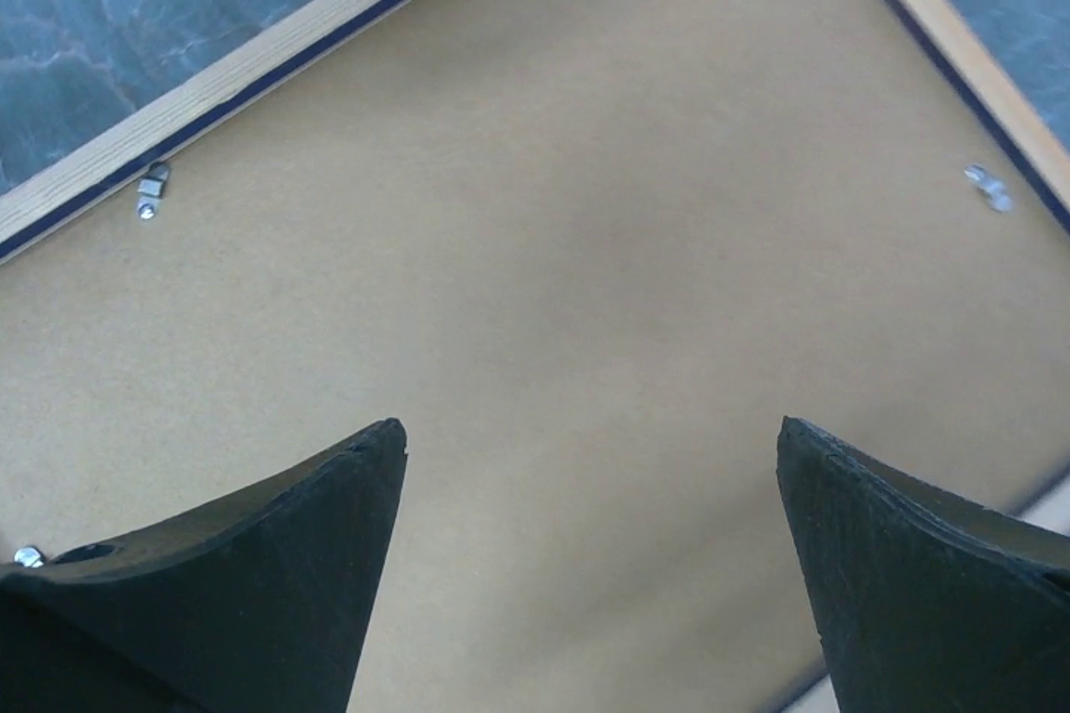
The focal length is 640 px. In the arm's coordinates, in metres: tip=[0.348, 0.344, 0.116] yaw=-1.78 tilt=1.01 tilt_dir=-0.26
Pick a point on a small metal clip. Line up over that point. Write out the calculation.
Small metal clip: at (989, 184)
Going straight down, the gripper lands at: (573, 436)
Error right in the image ≈ 0.172 m
Error up in the image ≈ 0.102 m
Image right, in the arm's axes = (cos(yaw), sin(yaw)) = (cos(-1.78), sin(-1.78)) = (-0.208, -0.978)
Image up, in the arm's axes = (-sin(yaw), cos(yaw)) = (0.978, -0.208)
Move = error right * image right + error up * image up = 0.172 * (-0.208, -0.978) + 0.102 * (0.978, -0.208) = (0.064, -0.189) m
Target = tip + move = (0.348, 0.344) + (0.064, -0.189) = (0.412, 0.155) m
Length of the move = sqrt(0.064^2 + (-0.189)^2) = 0.200 m
Lined up already (within 0.02 m)? 0.200 >= 0.02, so no
